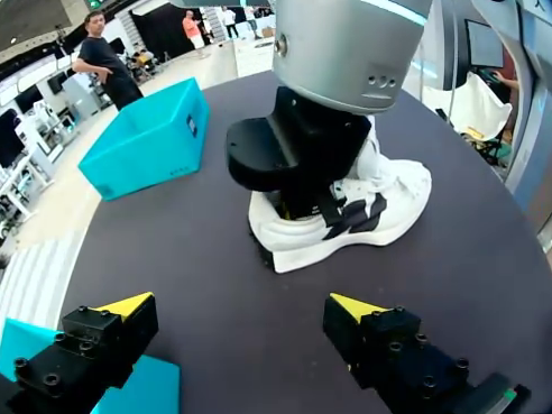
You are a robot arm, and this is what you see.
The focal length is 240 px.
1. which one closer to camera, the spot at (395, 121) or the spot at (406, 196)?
the spot at (406, 196)
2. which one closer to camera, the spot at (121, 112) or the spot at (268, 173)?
the spot at (268, 173)
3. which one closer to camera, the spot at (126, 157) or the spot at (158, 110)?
the spot at (126, 157)
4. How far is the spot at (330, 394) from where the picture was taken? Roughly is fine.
0.20 metres
